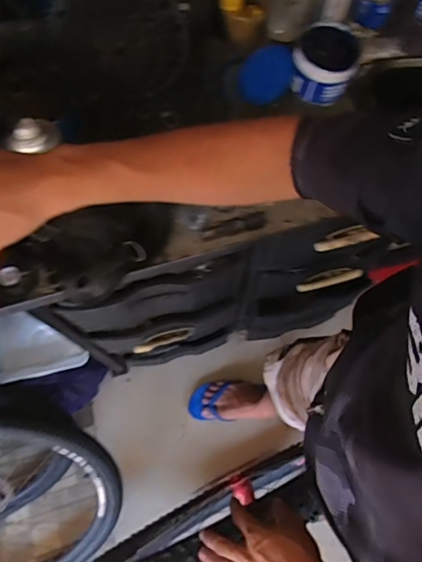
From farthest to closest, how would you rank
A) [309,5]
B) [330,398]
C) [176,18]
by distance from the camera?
[309,5], [176,18], [330,398]

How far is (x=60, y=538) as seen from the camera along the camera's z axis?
51.18 inches

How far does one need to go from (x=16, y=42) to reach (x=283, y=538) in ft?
2.532

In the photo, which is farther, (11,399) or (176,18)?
(11,399)

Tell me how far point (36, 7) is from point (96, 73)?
124 mm

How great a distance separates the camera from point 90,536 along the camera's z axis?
1276mm

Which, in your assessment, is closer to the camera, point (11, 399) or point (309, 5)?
point (309, 5)

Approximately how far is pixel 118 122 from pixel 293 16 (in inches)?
14.10

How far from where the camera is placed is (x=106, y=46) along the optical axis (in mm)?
630

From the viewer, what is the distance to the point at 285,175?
413mm

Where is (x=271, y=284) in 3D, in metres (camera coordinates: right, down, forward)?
(0.141, 0.003, 1.060)

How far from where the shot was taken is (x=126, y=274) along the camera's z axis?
63.5cm

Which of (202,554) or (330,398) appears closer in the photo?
(330,398)

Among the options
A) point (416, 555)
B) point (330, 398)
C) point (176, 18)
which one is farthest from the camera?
point (176, 18)

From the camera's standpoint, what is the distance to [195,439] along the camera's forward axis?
1397mm

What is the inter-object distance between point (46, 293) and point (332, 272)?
580 millimetres

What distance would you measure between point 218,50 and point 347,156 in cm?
53.3

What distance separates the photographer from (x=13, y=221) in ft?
1.242

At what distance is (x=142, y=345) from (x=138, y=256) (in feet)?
1.165

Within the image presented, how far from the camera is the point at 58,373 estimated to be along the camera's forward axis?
1.285 meters

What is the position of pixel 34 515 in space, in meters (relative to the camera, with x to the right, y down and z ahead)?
(-0.438, 0.573, 1.273)

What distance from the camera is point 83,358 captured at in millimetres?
1274

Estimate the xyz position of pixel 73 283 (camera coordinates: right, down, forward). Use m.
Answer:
(-0.172, 0.000, 0.596)
